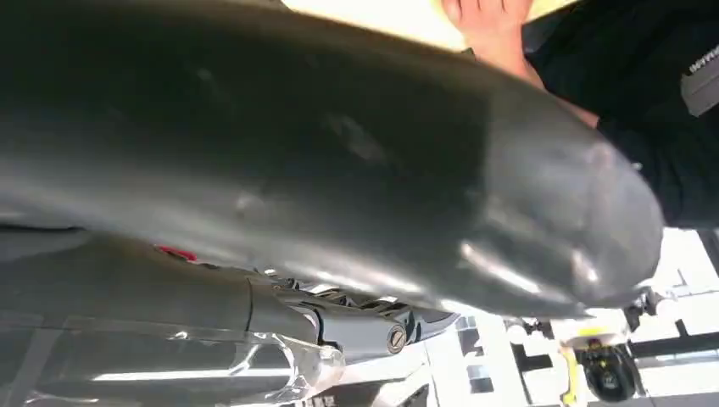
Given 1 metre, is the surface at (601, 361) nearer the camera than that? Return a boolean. False
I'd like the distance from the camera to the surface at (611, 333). About 1.42 metres.
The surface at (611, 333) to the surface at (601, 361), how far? About 0.14 metres.
